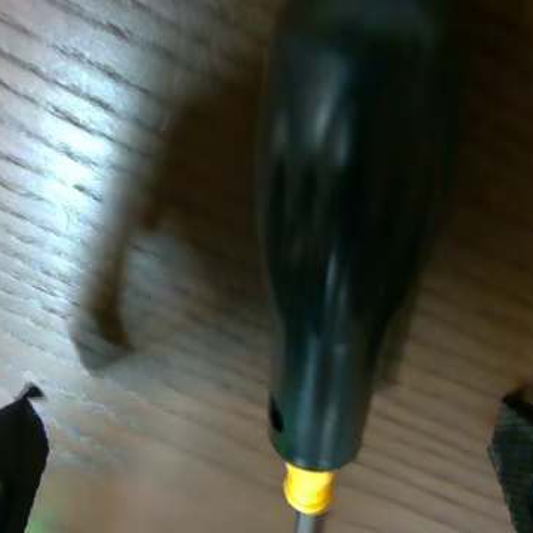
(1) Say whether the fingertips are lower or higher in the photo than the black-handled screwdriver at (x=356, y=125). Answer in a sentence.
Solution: In the photo, the fingertips appear lower than the black-handled screwdriver at (x=356, y=125).
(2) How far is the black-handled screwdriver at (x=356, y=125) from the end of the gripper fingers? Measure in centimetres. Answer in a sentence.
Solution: I'd put it at 6.6 centimetres.
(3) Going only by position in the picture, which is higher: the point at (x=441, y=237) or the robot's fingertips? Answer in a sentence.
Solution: In the picture, the point at (x=441, y=237) appears higher than the robot's fingertips.
